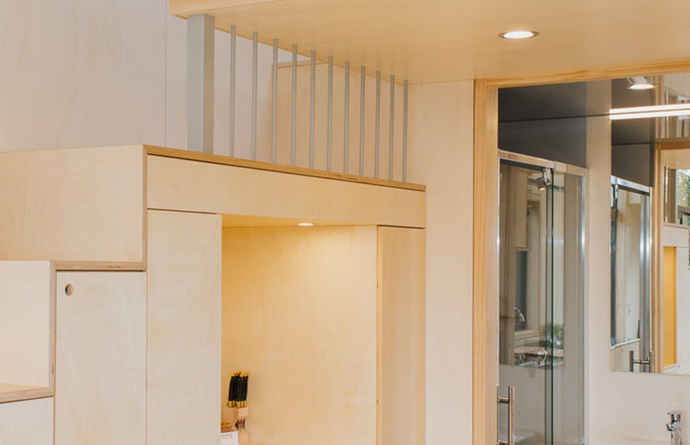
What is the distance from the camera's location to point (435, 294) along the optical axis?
3.49 m

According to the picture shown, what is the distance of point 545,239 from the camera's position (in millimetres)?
4361

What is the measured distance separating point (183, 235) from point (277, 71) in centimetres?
130

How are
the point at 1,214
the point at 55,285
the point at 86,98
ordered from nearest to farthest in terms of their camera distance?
1. the point at 55,285
2. the point at 1,214
3. the point at 86,98

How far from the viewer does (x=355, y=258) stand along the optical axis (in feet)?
10.4

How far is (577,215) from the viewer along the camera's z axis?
15.4ft

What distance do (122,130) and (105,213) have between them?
3.05 ft

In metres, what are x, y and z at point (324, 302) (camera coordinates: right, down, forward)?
(-0.06, 0.25, 3.21)

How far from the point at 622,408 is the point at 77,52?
3.01 m

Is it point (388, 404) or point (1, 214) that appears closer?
point (1, 214)

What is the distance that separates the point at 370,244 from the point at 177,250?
37.6 inches

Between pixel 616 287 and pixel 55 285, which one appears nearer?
pixel 55 285

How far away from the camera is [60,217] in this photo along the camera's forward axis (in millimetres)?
2250

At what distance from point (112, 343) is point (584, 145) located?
3.14 meters

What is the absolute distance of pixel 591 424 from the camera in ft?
15.6

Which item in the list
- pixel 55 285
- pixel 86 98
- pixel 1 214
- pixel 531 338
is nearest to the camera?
pixel 55 285

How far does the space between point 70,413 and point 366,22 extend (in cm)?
117

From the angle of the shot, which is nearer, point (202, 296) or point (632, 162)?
point (202, 296)

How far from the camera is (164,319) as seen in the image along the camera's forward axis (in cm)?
228

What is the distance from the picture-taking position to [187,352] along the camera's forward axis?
7.73 feet

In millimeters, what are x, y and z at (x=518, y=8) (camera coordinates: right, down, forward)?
(388, -482, 2368)

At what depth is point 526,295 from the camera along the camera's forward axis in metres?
4.17

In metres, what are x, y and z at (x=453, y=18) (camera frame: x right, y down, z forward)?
(0.25, -0.48, 2.49)
